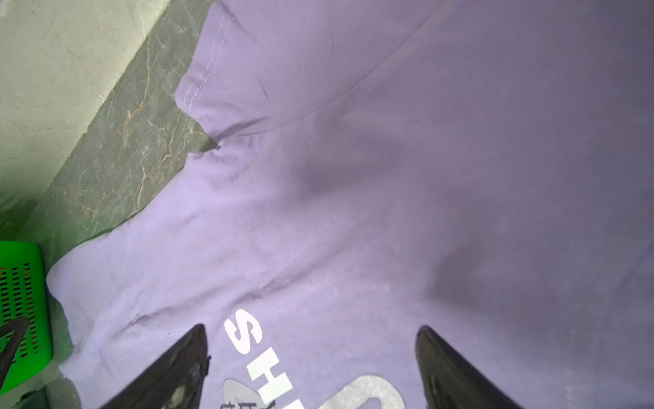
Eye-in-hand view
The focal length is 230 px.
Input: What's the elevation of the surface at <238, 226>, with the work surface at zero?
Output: ~0.0 centimetres
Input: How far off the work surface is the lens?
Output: ~12.1 centimetres
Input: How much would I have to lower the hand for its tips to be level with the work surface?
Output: ~4.1 centimetres
